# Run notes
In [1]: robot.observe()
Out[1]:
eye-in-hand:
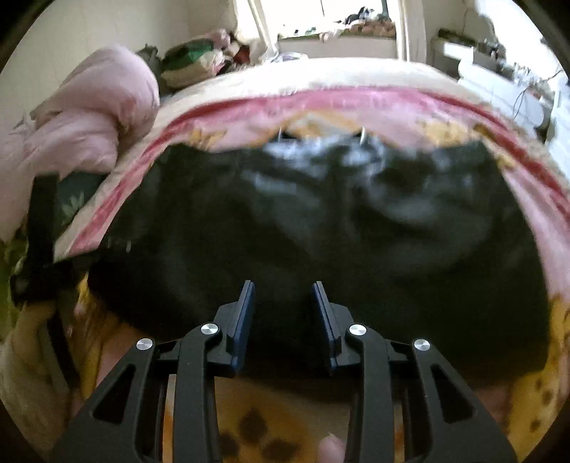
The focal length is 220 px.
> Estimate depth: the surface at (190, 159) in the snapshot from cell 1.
It's about 0.254 m away.
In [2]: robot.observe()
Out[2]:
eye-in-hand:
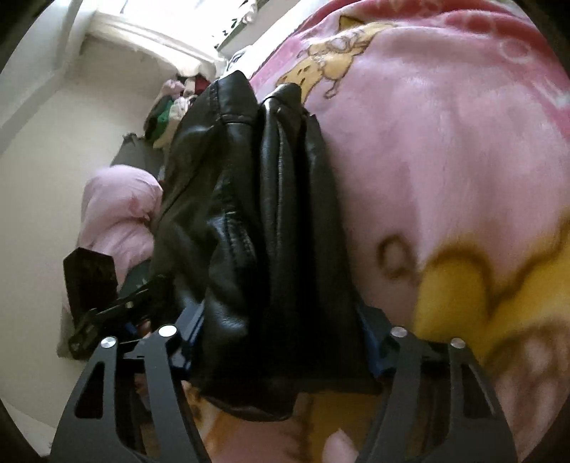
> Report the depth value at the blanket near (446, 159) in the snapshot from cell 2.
Looks like 0.090 m.
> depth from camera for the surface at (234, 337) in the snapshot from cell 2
That's 0.079 m.
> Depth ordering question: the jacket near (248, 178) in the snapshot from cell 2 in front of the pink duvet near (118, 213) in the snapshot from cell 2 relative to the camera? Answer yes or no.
Yes
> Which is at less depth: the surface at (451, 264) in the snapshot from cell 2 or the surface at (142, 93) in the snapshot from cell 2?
The surface at (451, 264) in the snapshot from cell 2, it seems.
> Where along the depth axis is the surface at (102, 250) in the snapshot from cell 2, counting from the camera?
Looks like 0.687 m.
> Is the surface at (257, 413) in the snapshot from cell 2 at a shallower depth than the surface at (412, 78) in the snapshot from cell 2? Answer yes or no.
Yes
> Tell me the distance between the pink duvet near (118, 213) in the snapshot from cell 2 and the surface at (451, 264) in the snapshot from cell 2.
1.060 m or so.
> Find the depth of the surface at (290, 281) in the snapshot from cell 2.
Approximately 0.095 m.
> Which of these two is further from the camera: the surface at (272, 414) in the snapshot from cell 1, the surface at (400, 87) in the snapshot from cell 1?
The surface at (400, 87) in the snapshot from cell 1, I'd say.
